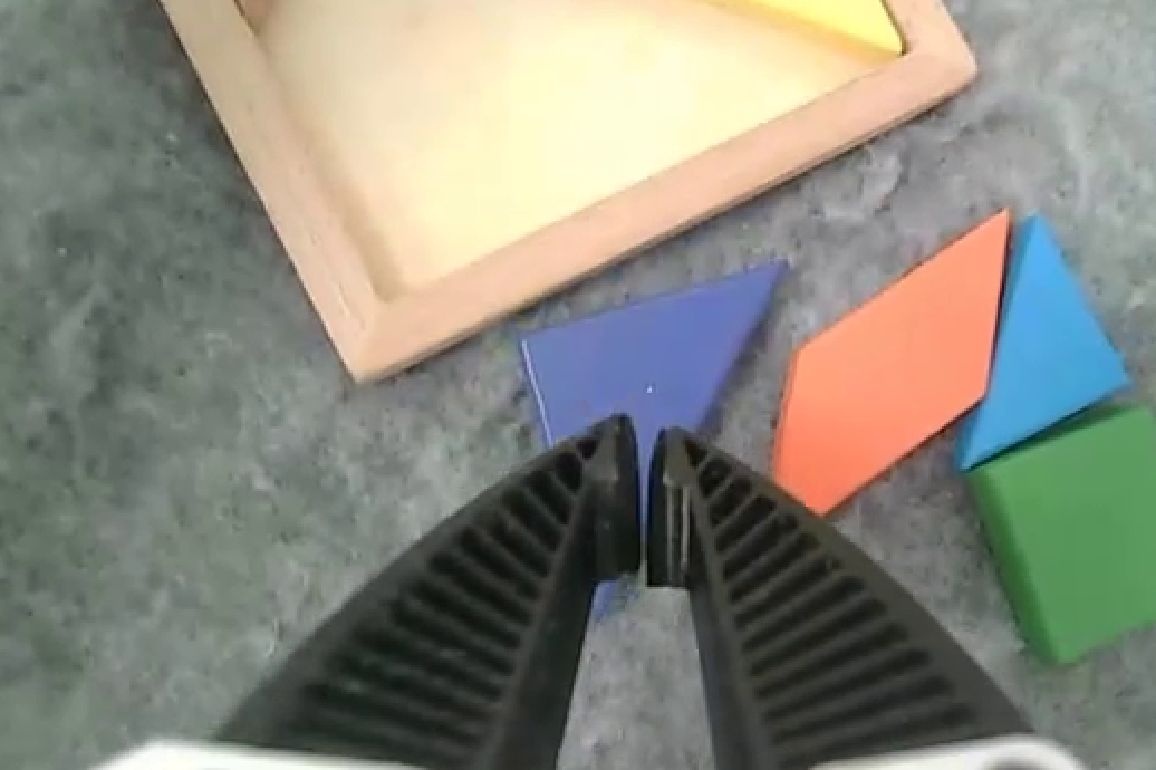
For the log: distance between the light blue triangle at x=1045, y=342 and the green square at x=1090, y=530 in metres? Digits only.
0.033
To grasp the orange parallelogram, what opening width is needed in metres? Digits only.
0.025
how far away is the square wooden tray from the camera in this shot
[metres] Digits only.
0.163
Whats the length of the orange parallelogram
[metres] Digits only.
0.051
